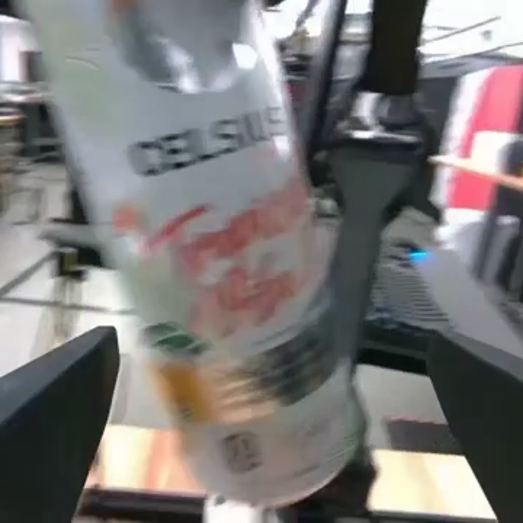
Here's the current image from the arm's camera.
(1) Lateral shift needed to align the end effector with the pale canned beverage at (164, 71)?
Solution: left 0.025 m
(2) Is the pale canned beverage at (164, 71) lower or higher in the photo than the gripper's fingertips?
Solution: higher
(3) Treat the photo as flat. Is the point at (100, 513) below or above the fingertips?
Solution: below
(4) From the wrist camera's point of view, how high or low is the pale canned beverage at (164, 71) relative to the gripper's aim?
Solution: up 0.060 m
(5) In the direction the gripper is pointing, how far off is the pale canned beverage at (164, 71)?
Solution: 0.012 m
